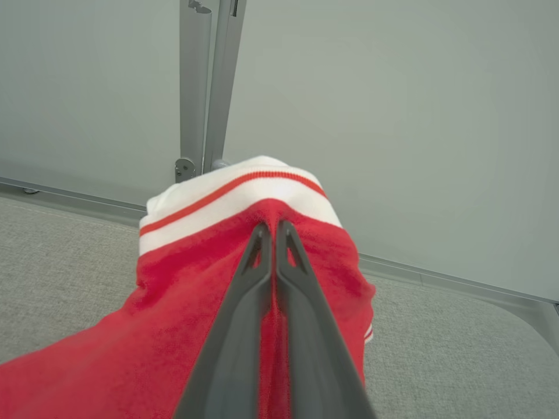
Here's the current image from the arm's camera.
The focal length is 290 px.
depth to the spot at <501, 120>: 16.9 in
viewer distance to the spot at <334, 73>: 15.4 in
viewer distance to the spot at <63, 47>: 14.1 in
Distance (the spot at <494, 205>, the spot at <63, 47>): 29.6 in
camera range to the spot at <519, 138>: 17.7 in
